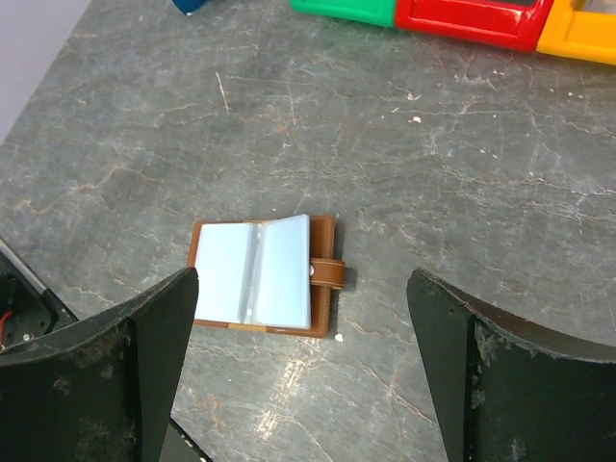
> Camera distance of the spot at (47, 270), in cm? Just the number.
47.5
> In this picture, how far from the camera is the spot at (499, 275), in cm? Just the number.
27.9
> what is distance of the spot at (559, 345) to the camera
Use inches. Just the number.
2.9
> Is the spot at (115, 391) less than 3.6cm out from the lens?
Nope
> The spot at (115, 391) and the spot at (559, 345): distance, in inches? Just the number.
3.8
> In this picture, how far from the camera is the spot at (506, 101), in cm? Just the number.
31.1
